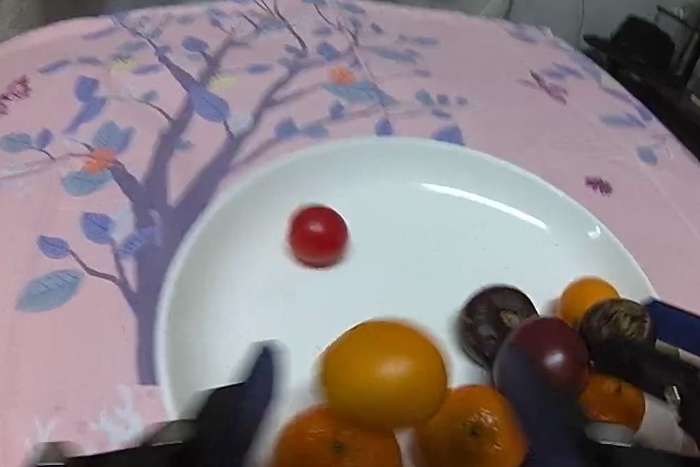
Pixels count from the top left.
> If someone wrongly assumed the red cherry tomato at pixel column 317, row 233 and the yellow fruit at pixel column 382, row 374 were equally far from the camera, would they overestimate or underestimate how big the red cherry tomato at pixel column 317, row 233 is compared with the yellow fruit at pixel column 382, row 374?
[a] overestimate [b] underestimate
[b] underestimate
> To stretch a string straight from the camera to one object, which needs the longer string, the red cherry tomato at pixel column 317, row 233 or the yellow fruit at pixel column 382, row 374?
[a] the yellow fruit [b] the red cherry tomato
[b] the red cherry tomato
